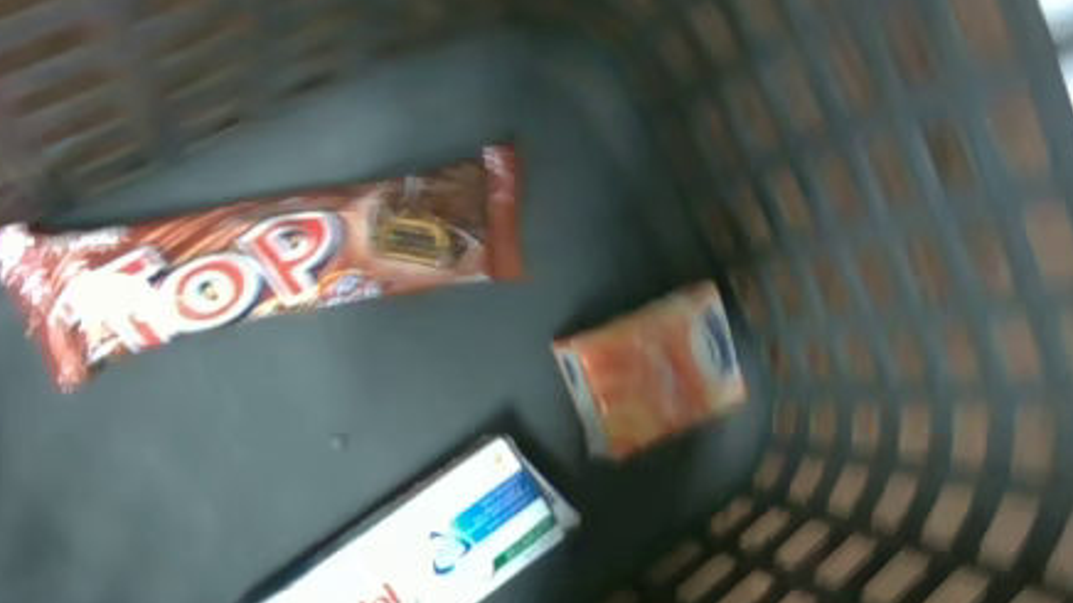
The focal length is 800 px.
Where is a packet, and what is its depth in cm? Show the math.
Location: (119, 289)
Endpoints: (22, 310), (515, 230)
Size in the image = √((515 - 22)² + (310 - 230)²) = 499 px
Real size ≈ 17.5 cm
Distance from the camera = focal length × real size / size in the image = 800 × 17.5 / 499 = 28.1 cm
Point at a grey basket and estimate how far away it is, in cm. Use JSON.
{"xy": [978, 156], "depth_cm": 23.8}
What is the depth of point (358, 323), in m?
0.311
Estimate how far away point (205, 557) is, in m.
0.294
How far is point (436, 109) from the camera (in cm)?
31.7
